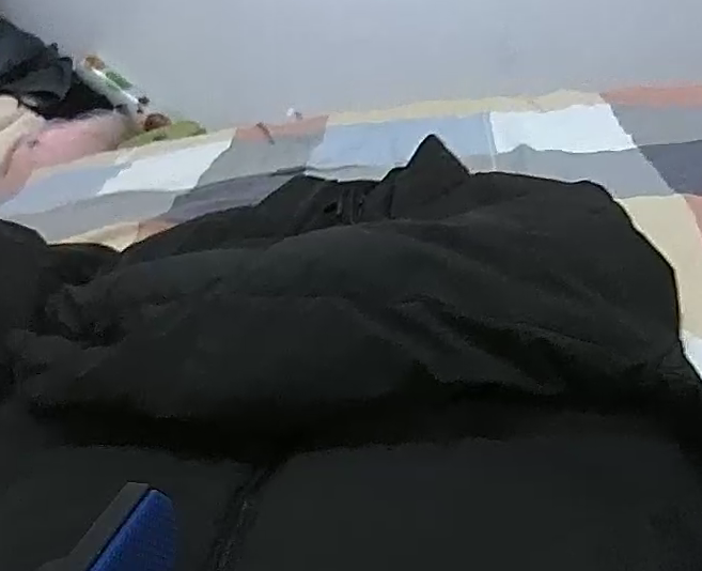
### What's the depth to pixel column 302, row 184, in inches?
About 26.7 inches from the camera.

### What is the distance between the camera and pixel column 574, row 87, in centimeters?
179.8 centimeters or so.

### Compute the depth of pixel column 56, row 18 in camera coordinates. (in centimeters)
Estimated at 195.1 centimeters.

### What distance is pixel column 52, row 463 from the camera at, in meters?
I'd estimate 0.382 meters.

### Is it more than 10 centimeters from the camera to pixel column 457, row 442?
yep

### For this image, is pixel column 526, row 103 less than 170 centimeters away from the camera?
yep

